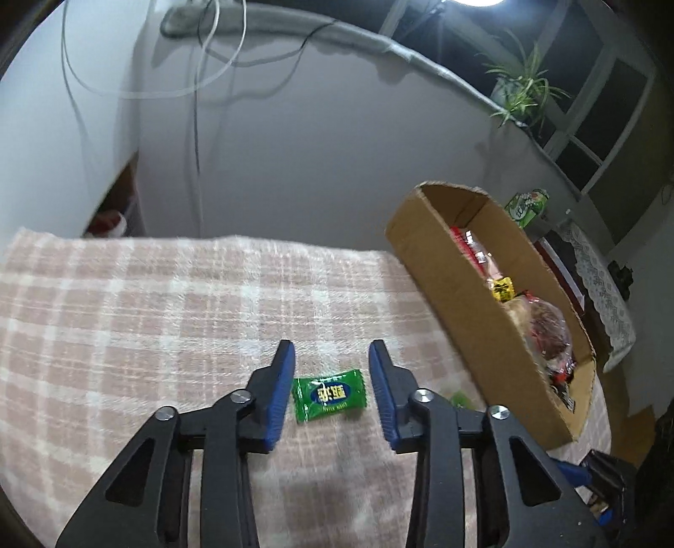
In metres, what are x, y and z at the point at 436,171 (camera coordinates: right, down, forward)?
(0.273, -0.287, 0.601)

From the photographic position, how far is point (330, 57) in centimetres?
34.4

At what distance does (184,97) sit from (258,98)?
150mm

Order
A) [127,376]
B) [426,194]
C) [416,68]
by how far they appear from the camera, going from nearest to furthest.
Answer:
[127,376] < [426,194] < [416,68]

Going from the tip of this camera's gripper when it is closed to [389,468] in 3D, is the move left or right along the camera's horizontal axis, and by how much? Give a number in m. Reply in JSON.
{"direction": "right", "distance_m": 0.034}

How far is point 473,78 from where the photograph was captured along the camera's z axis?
1.383ft

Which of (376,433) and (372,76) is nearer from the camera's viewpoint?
(376,433)

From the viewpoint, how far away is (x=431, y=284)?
7.92 inches

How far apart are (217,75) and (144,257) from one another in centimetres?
41.2

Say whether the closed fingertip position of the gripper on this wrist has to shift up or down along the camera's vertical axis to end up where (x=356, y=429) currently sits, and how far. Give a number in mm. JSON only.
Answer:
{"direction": "down", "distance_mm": 51}

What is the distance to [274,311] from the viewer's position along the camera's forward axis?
0.520 ft

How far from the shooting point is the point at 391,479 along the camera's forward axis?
11.7 centimetres

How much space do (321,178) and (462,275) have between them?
48.5 centimetres

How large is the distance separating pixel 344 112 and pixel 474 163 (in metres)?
0.40

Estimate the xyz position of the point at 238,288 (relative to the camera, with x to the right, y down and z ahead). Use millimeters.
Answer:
(-60, 5, 158)

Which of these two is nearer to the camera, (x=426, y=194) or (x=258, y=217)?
(x=426, y=194)

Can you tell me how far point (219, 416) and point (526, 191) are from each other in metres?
1.03

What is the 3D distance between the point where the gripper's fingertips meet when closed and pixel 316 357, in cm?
2.5

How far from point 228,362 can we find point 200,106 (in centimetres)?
49.1

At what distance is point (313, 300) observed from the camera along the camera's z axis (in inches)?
6.85

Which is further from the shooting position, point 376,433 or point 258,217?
point 258,217

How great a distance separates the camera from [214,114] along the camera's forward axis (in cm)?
39.2

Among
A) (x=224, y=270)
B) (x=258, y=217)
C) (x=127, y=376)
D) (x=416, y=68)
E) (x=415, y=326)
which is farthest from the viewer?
(x=258, y=217)

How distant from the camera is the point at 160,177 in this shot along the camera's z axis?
46.7cm

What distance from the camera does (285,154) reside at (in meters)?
0.51

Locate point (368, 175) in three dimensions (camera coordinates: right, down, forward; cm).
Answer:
(8.7, -25.4, 58.9)

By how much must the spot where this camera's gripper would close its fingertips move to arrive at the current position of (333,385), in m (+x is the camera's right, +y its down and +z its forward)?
(0.001, 0.024, 0.008)
